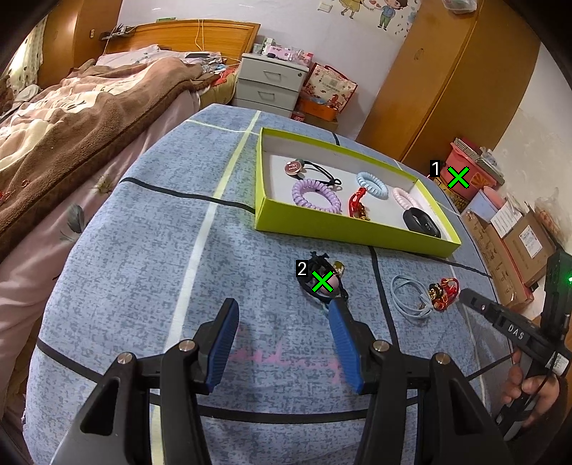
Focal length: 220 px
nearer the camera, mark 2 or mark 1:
mark 2
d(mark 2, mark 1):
116.0cm
